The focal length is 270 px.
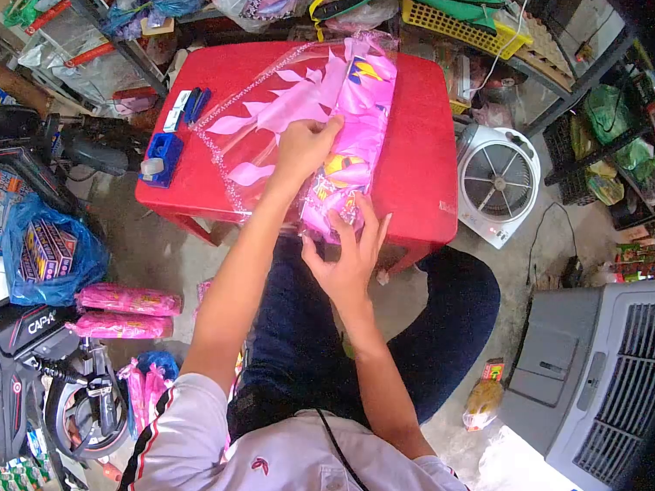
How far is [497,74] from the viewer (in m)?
0.654

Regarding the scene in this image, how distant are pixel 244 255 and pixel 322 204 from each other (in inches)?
5.16

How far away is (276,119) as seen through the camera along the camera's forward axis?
42.3cm

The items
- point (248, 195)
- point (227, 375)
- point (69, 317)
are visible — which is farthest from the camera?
point (69, 317)

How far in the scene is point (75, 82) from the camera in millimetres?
669

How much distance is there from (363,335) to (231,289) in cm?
20.4

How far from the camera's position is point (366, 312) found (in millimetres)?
401

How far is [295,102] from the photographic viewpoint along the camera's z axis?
0.436 meters

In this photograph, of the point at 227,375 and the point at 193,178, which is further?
the point at 193,178

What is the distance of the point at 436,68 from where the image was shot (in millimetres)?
469

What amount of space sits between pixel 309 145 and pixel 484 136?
2.248 feet

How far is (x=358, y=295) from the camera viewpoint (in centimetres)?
38.7

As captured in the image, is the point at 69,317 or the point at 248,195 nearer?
the point at 248,195

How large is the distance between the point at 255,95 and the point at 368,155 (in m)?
0.275

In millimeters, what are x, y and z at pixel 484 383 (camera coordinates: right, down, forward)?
(660, 544, 835)

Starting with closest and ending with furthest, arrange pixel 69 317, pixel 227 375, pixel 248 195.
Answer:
pixel 227 375 → pixel 248 195 → pixel 69 317

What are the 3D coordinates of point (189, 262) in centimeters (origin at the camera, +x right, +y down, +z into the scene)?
(-50.4, 6.5, 88.7)

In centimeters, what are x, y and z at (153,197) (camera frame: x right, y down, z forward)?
(-33.7, -9.6, 43.7)

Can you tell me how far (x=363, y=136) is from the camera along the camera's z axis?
1.250 feet

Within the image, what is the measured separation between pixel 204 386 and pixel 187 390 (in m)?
0.022

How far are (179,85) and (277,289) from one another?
0.531 m

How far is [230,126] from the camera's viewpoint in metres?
0.445
